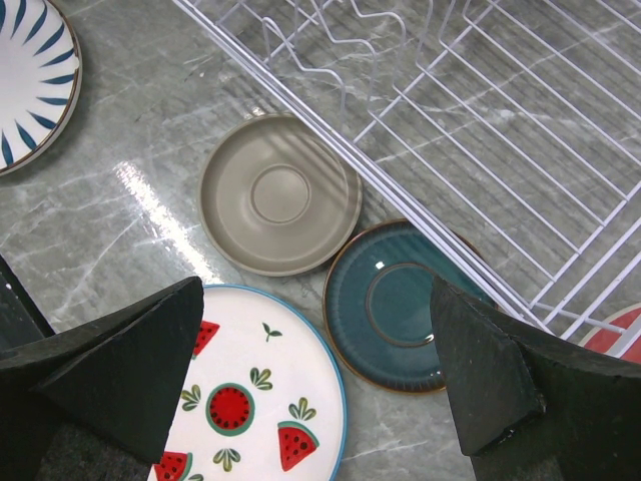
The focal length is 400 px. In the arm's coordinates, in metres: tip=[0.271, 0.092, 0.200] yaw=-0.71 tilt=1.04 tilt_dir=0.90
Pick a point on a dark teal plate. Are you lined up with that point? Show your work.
Dark teal plate: pixel (379, 280)
Going straight down, the gripper lands at: (339, 295)
Offset right in the picture ≈ 0.033 m
Offset up in the picture ≈ 0.012 m
Picture right, in the arm's axes = (cos(yaw), sin(yaw)) = (cos(-0.71), sin(-0.71)) = (0.758, -0.652)
Picture up, in the arm's axes = (-sin(yaw), cos(yaw)) = (0.652, 0.758)
Move = offset right × picture right + offset up × picture up = 0.033 × (0.758, -0.652) + 0.012 × (0.652, 0.758) = (0.033, -0.012) m
Goal = tip + move = (0.271, 0.092) + (0.033, -0.012) = (0.304, 0.080) m
Length of the move = √(0.033² + (-0.012)²) = 0.035 m
Lined up (within 0.02 m)? 0.035 ≥ 0.02, so no
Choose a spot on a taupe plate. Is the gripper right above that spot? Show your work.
Taupe plate: pixel (278, 199)
Going straight down, the gripper lands at: (339, 295)
Offset right in the picture ≈ -0.054 m
Offset up in the picture ≈ 0.084 m
Picture right, in the arm's axes = (cos(yaw), sin(yaw)) = (cos(-0.71), sin(-0.71)) = (0.758, -0.652)
Picture up, in the arm's axes = (-sin(yaw), cos(yaw)) = (0.652, 0.758)
Move = offset right × picture right + offset up × picture up = -0.054 × (0.758, -0.652) + 0.084 × (0.652, 0.758) = (0.014, 0.099) m
Goal = tip + move = (0.271, 0.092) + (0.014, 0.099) = (0.285, 0.191) m
Length of the move = √(0.014² + 0.099²) = 0.100 m
Lined up (within 0.02 m)? 0.100 ≥ 0.02, so no
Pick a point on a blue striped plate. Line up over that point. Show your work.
Blue striped plate: pixel (41, 72)
Going straight down, the gripper lands at: (339, 295)
Offset right in the picture ≈ -0.291 m
Offset up in the picture ≈ 0.214 m
Picture right, in the arm's axes = (cos(yaw), sin(yaw)) = (cos(-0.71), sin(-0.71)) = (0.758, -0.652)
Picture up, in the arm's axes = (-sin(yaw), cos(yaw)) = (0.652, 0.758)
Move = offset right × picture right + offset up × picture up = -0.291 × (0.758, -0.652) + 0.214 × (0.652, 0.758) = (-0.081, 0.352) m
Goal = tip + move = (0.271, 0.092) + (-0.081, 0.352) = (0.190, 0.444) m
Length of the move = √((-0.081)² + 0.352²) = 0.361 m
Lined up before moving (within 0.02 m)? 0.361 ≥ 0.02, so no
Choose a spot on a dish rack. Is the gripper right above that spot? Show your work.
Dish rack: pixel (486, 114)
Going straight down, the gripper lands at: (339, 295)
Offset right in the picture ≈ 0.131 m
Offset up in the picture ≈ 0.159 m
Picture right, in the arm's axes = (cos(yaw), sin(yaw)) = (cos(-0.71), sin(-0.71)) = (0.758, -0.652)
Picture up, in the arm's axes = (-sin(yaw), cos(yaw)) = (0.652, 0.758)
Move = offset right × picture right + offset up × picture up = 0.131 × (0.758, -0.652) + 0.159 × (0.652, 0.758) = (0.203, 0.035) m
Goal = tip + move = (0.271, 0.092) + (0.203, 0.035) = (0.474, 0.127) m
Length of the move = √(0.203² + 0.035²) = 0.206 m
Lined up (within 0.02 m)? 0.206 ≥ 0.02, so no
